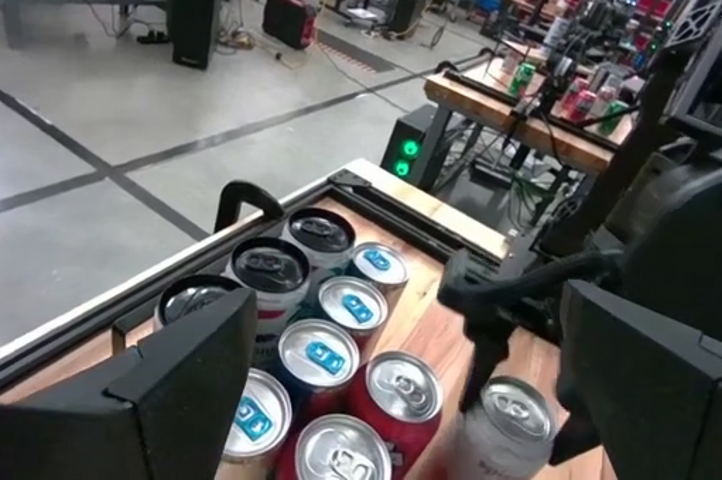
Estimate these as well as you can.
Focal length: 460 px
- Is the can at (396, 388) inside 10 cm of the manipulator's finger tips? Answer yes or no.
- no
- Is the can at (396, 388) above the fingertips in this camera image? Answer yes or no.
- no
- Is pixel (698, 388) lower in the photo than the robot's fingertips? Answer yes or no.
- yes
